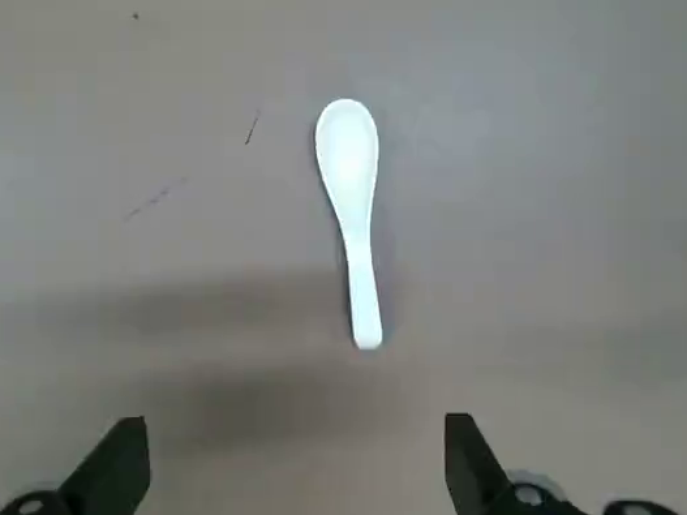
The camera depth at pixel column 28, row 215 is 304 mm.
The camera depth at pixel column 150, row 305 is 311 mm.
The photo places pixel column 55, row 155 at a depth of 301 mm.
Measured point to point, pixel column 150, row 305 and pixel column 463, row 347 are 196 mm apart.
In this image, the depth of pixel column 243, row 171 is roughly 304 mm.
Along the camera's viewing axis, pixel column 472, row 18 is 298 mm out.
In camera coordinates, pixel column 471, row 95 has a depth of 302 mm.
